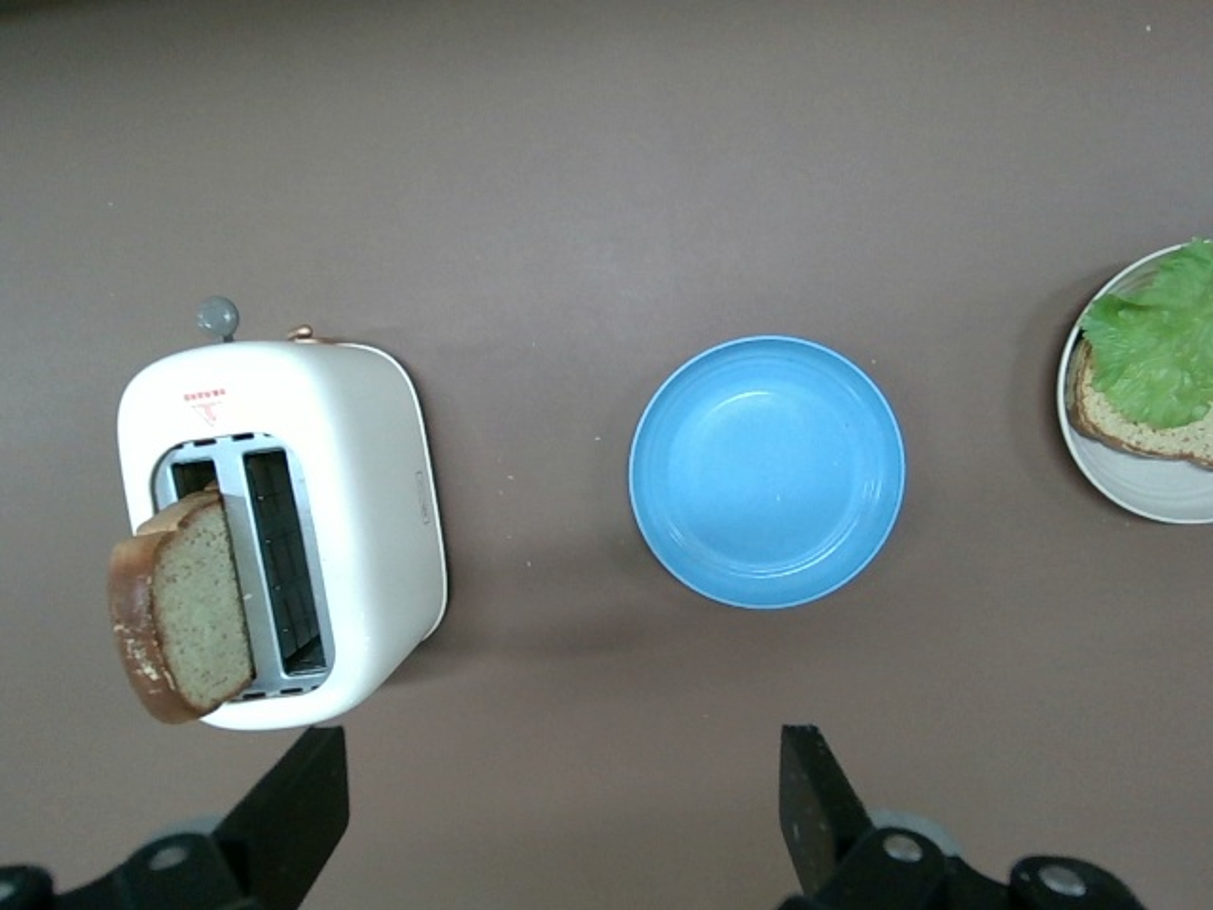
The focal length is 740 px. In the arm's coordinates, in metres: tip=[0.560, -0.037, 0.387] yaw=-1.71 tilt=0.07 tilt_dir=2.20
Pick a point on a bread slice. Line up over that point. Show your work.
Bread slice: at (175, 588)
Going straight down, the gripper lands at: (625, 473)
Error right in the image ~ -0.214 m
Error up in the image ~ -0.022 m
Image right, in the arm's axes = (cos(yaw), sin(yaw)) = (cos(-1.71), sin(-1.71)) = (-0.139, -0.990)
Image up, in the arm's axes = (-sin(yaw), cos(yaw)) = (0.990, -0.139)
Move = error right * image right + error up * image up = -0.214 * (-0.139, -0.990) + (-0.022) * (0.990, -0.139) = (0.008, 0.215) m
Target = tip + move = (0.560, -0.037) + (0.008, 0.215) = (0.568, 0.178) m
Length of the move = sqrt(0.008**2 + 0.215**2) = 0.215 m
Already lined up (within 0.02 m)? 0.215 >= 0.02, so no
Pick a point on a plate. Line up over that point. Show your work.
Plate: at (768, 454)
Going straight down, the gripper lands at: (625, 473)
Error right in the image ~ 0.106 m
Error up in the image ~ 0.015 m
Image right, in the arm's axes = (cos(yaw), sin(yaw)) = (cos(-1.71), sin(-1.71)) = (-0.139, -0.990)
Image up, in the arm's axes = (-sin(yaw), cos(yaw)) = (0.990, -0.139)
Move = error right * image right + error up * image up = 0.106 * (-0.139, -0.990) + 0.015 * (0.990, -0.139) = (0.000, -0.107) m
Target = tip + move = (0.560, -0.037) + (0.000, -0.107) = (0.560, -0.144) m
Length of the move = sqrt(0.000**2 + (-0.107)**2) = 0.107 m
Already lined up (within 0.02 m)? 0.107 >= 0.02, so no
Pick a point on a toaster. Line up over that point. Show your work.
Toaster: at (306, 427)
Going straight down, the gripper lands at: (625, 473)
Error right in the image ~ -0.169 m
Error up in the image ~ 0.051 m
Image right, in the arm's axes = (cos(yaw), sin(yaw)) = (cos(-1.71), sin(-1.71)) = (-0.139, -0.990)
Image up, in the arm's axes = (-sin(yaw), cos(yaw)) = (0.990, -0.139)
Move = error right * image right + error up * image up = -0.169 * (-0.139, -0.990) + 0.051 * (0.990, -0.139) = (0.074, 0.160) m
Target = tip + move = (0.560, -0.037) + (0.074, 0.160) = (0.634, 0.123) m
Length of the move = sqrt(0.074**2 + 0.160**2) = 0.176 m
Already lined up (within 0.02 m)? 0.176 >= 0.02, so no
